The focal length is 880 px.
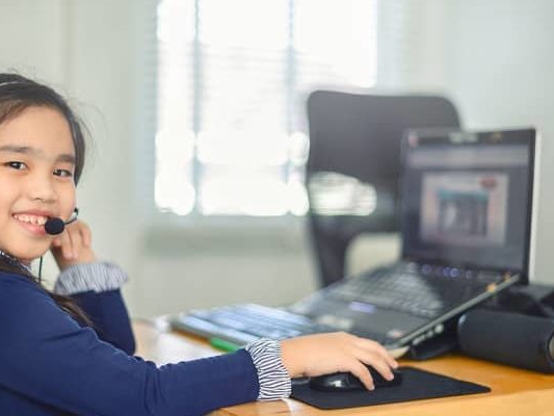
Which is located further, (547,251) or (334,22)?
(334,22)

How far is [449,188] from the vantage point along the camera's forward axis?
4.92 feet

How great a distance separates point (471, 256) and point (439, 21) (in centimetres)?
193

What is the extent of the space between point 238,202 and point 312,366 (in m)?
1.85

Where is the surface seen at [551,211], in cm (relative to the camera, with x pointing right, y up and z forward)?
(70, -1, 225)

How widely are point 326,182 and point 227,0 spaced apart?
0.92 metres

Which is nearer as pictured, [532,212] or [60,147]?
[60,147]

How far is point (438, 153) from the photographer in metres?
1.53

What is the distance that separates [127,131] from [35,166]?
1536mm

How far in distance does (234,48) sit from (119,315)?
168cm

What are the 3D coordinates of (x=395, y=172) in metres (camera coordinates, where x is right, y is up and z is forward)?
(0.30, 0.09, 2.20)

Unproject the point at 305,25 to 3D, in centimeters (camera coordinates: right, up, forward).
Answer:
(9, 61, 295)

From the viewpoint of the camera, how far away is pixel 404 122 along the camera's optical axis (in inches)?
87.9

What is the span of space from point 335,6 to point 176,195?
86 cm

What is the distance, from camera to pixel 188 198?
276cm

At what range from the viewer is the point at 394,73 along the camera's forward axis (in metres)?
3.15

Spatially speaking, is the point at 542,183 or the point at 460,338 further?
the point at 542,183

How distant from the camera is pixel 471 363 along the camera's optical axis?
1.18 meters

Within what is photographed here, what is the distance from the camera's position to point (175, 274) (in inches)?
107

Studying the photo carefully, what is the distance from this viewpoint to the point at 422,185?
156cm

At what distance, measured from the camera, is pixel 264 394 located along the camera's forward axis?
0.95m

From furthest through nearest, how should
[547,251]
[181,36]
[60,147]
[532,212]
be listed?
[181,36], [547,251], [532,212], [60,147]

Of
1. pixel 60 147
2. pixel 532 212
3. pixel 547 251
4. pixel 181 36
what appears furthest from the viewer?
pixel 181 36
